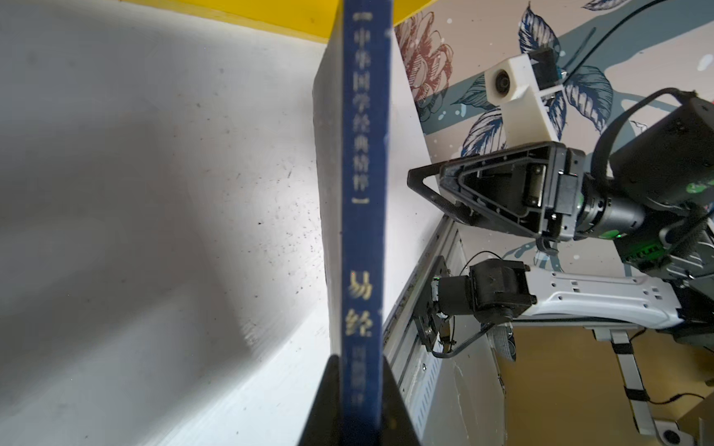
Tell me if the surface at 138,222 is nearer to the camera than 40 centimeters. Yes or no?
yes
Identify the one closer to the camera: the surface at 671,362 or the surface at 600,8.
the surface at 600,8
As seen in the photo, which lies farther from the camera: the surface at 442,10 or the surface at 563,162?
the surface at 442,10
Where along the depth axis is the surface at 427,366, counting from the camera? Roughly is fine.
45 centimeters
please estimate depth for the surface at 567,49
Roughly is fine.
55 centimeters
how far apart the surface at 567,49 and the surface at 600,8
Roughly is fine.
7 centimeters
